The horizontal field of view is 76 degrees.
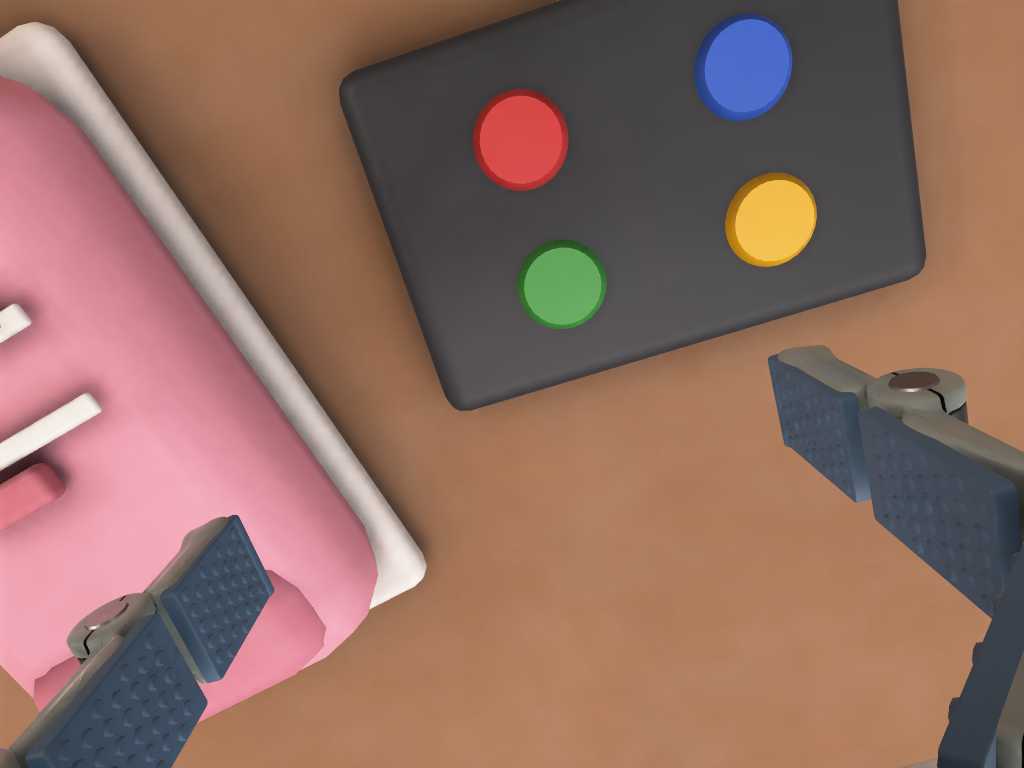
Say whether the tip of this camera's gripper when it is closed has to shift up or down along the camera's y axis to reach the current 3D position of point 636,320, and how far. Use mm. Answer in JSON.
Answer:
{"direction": "up", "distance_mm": 52}

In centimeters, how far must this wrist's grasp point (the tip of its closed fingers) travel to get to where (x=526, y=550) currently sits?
18.7

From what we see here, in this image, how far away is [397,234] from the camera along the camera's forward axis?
272 millimetres

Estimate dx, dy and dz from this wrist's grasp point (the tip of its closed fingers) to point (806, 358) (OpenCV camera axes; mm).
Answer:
(67, -30, -20)

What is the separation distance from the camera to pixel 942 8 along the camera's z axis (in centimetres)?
27.1

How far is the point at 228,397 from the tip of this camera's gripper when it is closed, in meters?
0.140

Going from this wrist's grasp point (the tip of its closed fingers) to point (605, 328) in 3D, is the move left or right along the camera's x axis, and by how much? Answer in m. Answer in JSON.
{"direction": "right", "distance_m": 0.041}

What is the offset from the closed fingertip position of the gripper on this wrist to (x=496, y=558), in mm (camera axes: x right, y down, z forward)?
(-7, 67, 177)

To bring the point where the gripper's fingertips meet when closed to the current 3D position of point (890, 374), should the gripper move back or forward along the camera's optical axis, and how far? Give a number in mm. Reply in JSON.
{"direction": "back", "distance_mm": 39}

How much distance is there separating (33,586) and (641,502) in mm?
264

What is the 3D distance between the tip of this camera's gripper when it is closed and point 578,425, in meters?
0.159

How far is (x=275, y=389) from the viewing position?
29.3 centimetres

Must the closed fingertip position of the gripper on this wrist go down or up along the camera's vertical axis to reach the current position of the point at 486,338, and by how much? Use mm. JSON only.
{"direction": "up", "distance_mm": 44}

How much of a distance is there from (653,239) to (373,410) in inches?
6.01

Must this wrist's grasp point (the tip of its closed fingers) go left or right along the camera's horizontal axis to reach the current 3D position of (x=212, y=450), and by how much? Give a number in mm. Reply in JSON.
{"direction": "left", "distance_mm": 111}

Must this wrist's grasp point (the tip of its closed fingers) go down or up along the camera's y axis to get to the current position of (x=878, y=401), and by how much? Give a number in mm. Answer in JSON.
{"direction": "up", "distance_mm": 21}

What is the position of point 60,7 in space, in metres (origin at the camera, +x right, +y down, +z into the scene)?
(-0.182, -0.151, 0.265)

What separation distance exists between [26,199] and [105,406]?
0.239 feet

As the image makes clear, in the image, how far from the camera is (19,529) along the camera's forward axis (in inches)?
9.63

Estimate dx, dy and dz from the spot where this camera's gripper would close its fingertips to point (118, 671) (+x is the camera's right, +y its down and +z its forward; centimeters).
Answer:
(-7.0, 2.7, -5.1)
